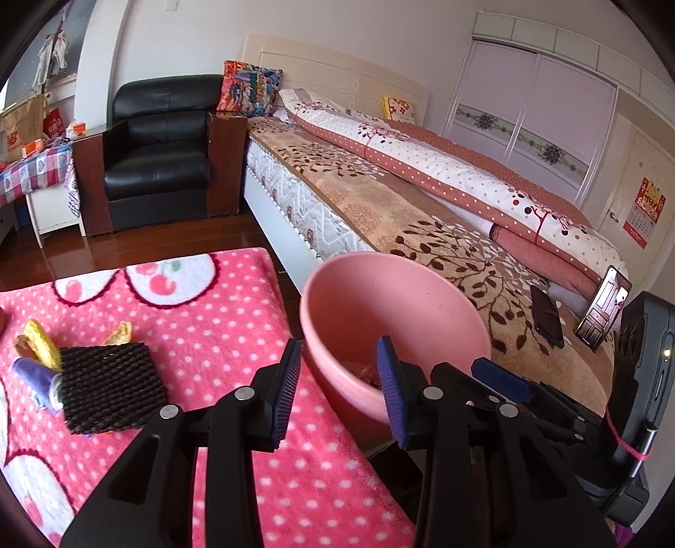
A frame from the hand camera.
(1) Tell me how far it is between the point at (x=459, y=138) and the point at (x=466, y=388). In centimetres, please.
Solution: Just about 313.2 cm.
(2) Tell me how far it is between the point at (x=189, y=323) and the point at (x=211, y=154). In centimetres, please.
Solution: Just about 111.5 cm.
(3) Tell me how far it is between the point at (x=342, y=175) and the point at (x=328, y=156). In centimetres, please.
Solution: Just about 18.5 cm.
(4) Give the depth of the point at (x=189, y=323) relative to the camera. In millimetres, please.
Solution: I'd estimate 231 mm.
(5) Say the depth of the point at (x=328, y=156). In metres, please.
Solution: It's about 0.800 m away.
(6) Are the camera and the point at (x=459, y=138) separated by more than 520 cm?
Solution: No.
